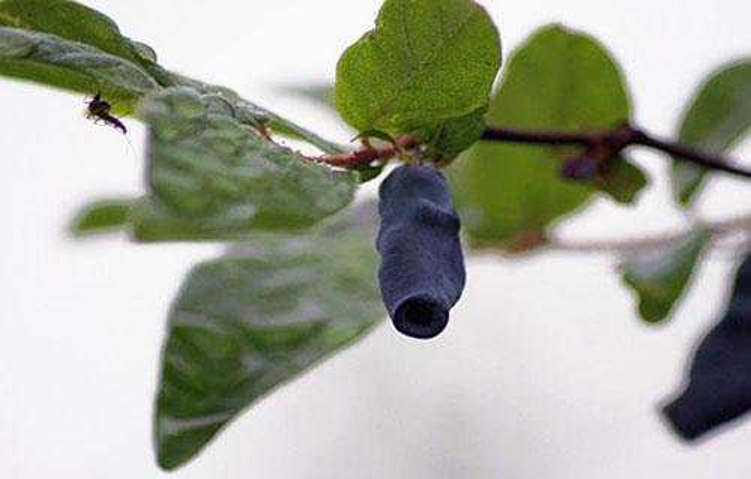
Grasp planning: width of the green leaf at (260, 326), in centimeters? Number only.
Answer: 1.9
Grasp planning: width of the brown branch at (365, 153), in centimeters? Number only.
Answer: 0.2
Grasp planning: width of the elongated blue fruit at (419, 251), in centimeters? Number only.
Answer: 0.8
